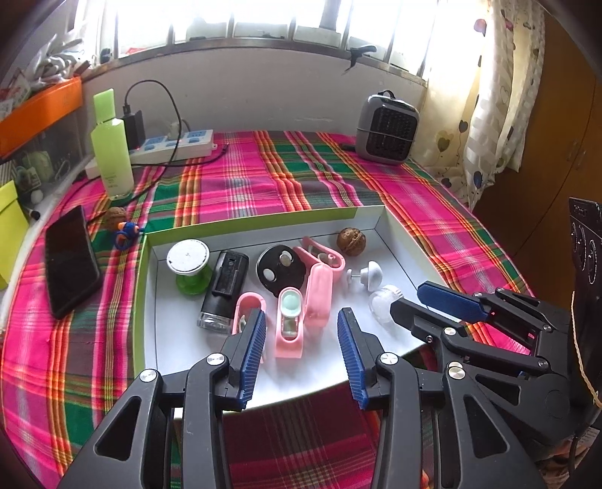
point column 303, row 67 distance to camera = 42 cm
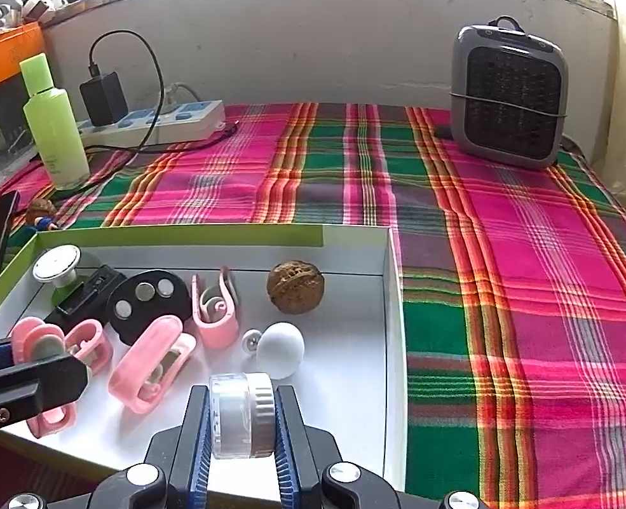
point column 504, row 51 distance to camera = 29 cm
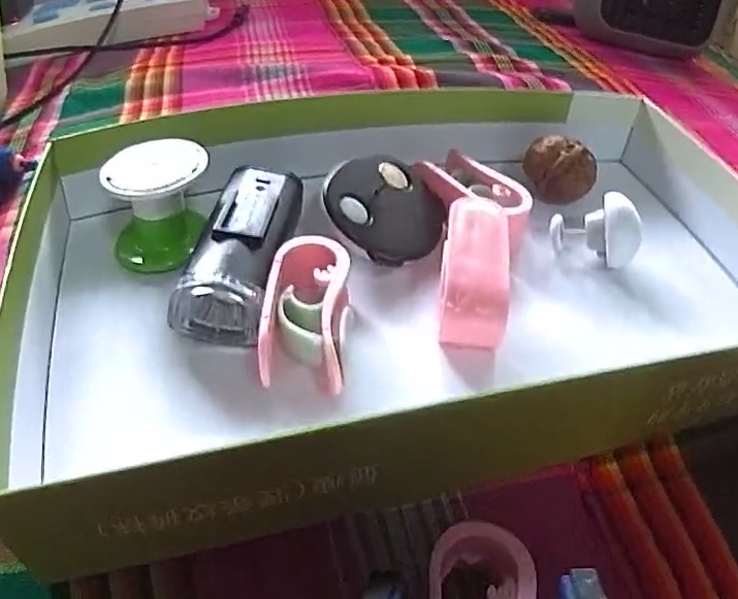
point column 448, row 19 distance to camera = 43 cm
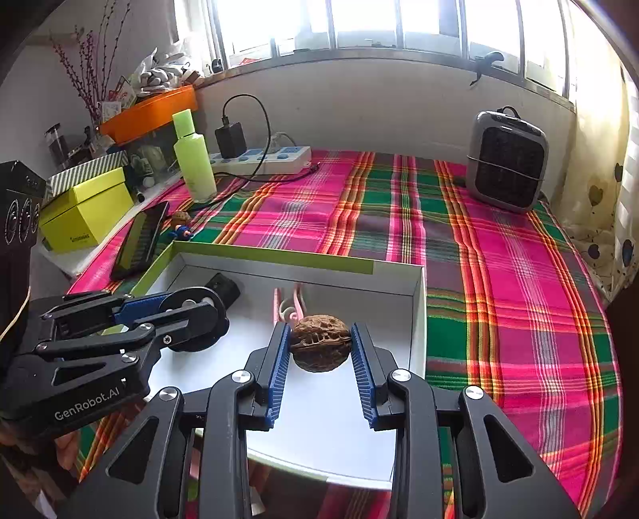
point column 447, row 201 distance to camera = 29 cm
